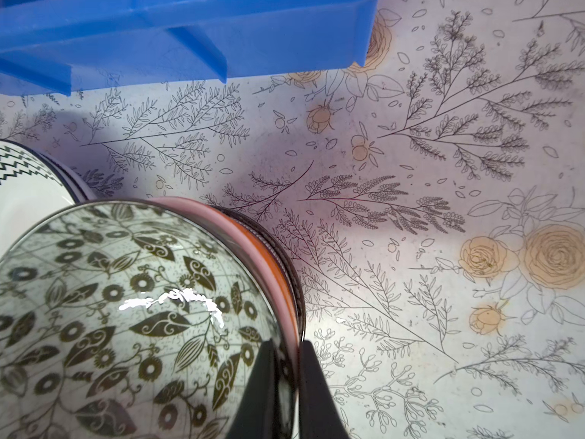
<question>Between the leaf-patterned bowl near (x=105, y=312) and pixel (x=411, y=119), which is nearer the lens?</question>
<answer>leaf-patterned bowl near (x=105, y=312)</answer>
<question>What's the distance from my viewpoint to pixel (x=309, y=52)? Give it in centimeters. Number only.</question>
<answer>15.5</answer>
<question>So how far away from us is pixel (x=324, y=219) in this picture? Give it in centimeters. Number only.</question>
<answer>19.4</answer>
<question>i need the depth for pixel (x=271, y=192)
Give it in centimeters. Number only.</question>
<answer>20.1</answer>
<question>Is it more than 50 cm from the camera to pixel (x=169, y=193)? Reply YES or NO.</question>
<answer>NO</answer>
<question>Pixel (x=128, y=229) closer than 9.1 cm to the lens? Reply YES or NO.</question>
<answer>NO</answer>
